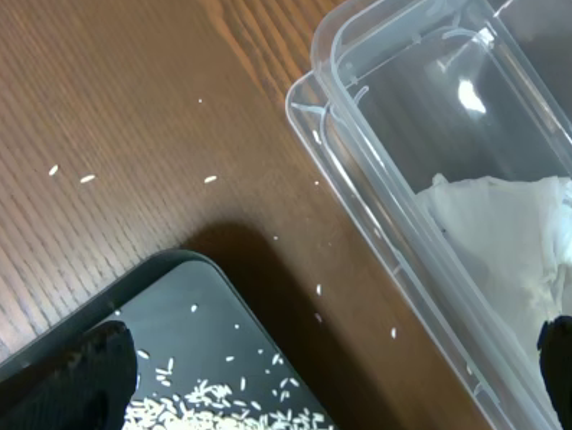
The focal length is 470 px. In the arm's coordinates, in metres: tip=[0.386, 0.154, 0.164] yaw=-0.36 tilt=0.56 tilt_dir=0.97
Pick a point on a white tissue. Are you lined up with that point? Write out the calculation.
White tissue: pixel (530, 234)
Spot straight below the gripper: (287, 263)
Gap right in the image ≈ 0.129 m
Gap up in the image ≈ 0.018 m
Image right, in the arm's axes = (cos(yaw), sin(yaw)) = (cos(-0.36), sin(-0.36)) = (0.936, -0.352)
Image up, in the arm's axes = (-sin(yaw), cos(yaw)) = (0.352, 0.936)
Move = gap right * image right + gap up * image up = 0.129 * (0.936, -0.352) + 0.018 * (0.352, 0.936) = (0.127, -0.029) m
New position = tip + move = (0.386, 0.154) + (0.127, -0.029) = (0.513, 0.125) m
Length of the move = sqrt(0.127^2 + (-0.029)^2) = 0.130 m
Lined up (within 0.02 m)? 0.130 >= 0.02, so no
